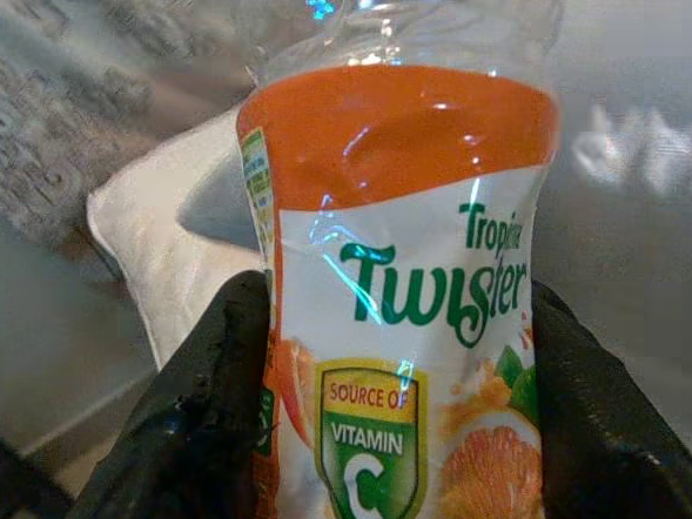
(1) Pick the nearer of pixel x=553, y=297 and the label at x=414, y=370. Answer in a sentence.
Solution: The closer one is the label at x=414, y=370.
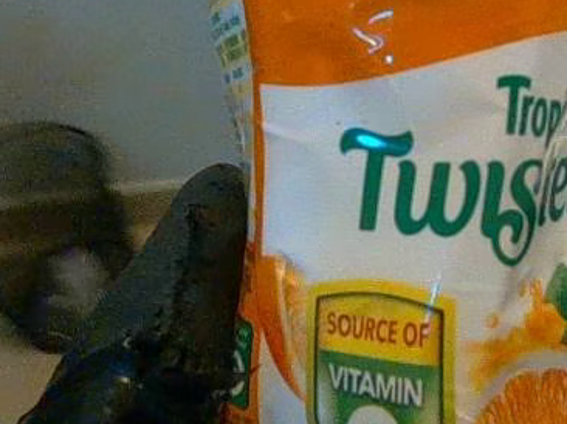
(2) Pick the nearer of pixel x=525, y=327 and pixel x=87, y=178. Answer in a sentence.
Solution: The closer one is pixel x=525, y=327.
